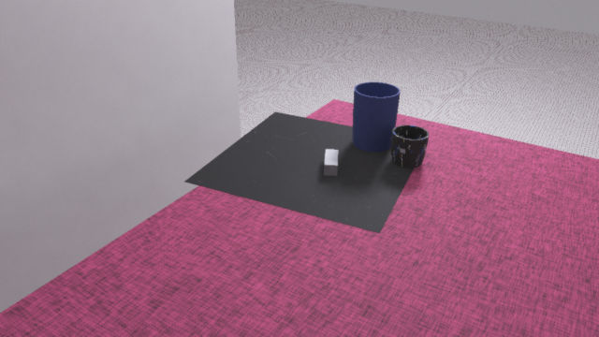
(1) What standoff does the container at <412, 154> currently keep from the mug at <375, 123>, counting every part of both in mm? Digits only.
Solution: 20
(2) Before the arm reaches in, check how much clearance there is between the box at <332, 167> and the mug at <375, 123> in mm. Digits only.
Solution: 71
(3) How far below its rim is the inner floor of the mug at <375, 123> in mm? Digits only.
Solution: 121
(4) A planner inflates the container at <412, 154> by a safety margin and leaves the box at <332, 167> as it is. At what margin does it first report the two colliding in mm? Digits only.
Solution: 109
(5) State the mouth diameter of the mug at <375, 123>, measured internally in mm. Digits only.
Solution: 89
